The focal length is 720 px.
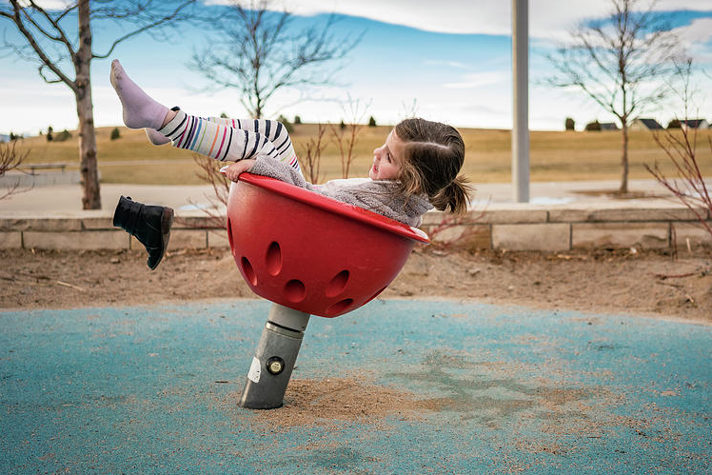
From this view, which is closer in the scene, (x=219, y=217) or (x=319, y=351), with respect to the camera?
(x=319, y=351)

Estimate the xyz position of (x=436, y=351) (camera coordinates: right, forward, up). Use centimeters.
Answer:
(50, 451, -71)

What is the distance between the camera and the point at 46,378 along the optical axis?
388cm

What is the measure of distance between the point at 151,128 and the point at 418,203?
114cm

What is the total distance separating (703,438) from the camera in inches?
118

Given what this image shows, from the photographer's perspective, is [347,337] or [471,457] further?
[347,337]

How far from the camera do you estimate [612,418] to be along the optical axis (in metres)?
3.26

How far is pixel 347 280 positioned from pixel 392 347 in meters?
1.71

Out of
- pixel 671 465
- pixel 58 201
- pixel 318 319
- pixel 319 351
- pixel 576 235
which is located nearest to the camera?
pixel 671 465

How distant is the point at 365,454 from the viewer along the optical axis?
2829 mm

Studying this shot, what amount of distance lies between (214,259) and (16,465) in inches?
184

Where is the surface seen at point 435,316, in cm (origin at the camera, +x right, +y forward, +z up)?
(61, 553, -61)

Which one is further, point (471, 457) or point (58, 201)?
point (58, 201)

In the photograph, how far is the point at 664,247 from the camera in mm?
7319

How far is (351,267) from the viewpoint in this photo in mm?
2944

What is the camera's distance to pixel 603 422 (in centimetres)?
321

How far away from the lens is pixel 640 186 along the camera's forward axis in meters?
16.7

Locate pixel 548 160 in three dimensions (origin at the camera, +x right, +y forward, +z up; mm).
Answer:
(7073, 26302, 2828)

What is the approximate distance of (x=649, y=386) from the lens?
12.3 ft

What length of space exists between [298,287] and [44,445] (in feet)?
3.88

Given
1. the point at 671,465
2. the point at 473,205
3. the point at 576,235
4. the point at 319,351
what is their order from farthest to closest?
the point at 473,205 > the point at 576,235 > the point at 319,351 > the point at 671,465

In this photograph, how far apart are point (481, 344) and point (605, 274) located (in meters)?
2.56

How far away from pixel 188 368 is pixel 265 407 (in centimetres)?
89
